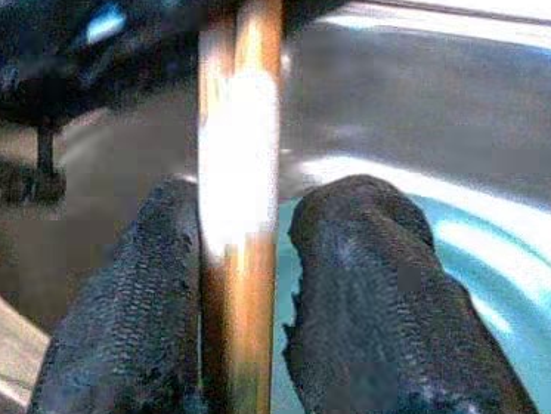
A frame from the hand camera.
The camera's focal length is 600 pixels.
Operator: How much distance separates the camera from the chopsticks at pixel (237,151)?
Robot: Approximately 0.083 metres
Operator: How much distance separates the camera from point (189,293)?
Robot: Approximately 0.071 metres
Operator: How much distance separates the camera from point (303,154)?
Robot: Approximately 0.533 metres
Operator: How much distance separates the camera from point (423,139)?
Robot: Approximately 0.501 metres
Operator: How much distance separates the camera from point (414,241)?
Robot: Approximately 0.081 metres
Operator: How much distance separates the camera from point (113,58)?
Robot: Approximately 0.088 metres
